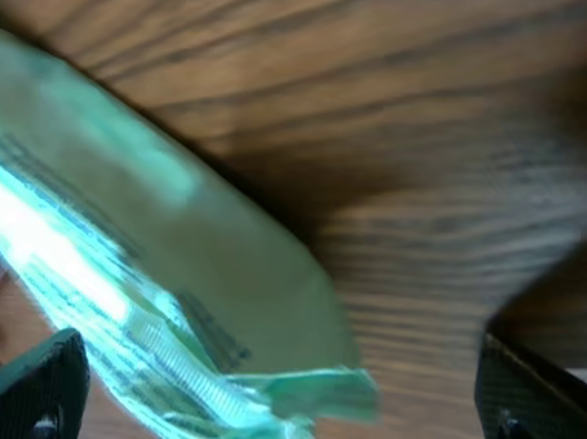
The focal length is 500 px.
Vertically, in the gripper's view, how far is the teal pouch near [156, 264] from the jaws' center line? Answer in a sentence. To bring the jaws onto the teal pouch vertically in the wrist view, the gripper should travel 0.6 inches up.
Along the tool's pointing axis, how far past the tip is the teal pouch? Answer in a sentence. The approach-axis offset between the TCP and the teal pouch is 0.3 inches.
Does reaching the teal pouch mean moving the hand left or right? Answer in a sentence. To reach the teal pouch, the hand has to go left.
